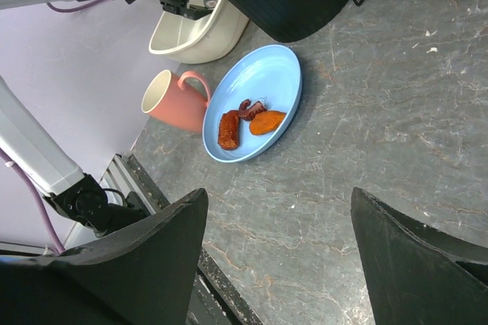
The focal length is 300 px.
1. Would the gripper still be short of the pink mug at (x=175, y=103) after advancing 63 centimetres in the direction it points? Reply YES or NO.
NO.
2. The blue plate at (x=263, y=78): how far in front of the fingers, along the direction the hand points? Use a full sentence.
Projected onto the approach axis, the distance from the fingertips to the blue plate at (x=263, y=78) comes to 32.6 centimetres.
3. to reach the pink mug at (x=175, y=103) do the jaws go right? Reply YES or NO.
NO.
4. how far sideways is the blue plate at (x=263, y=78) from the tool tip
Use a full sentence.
The left-right offset of the blue plate at (x=263, y=78) with respect to the end effector is 2.8 centimetres left.
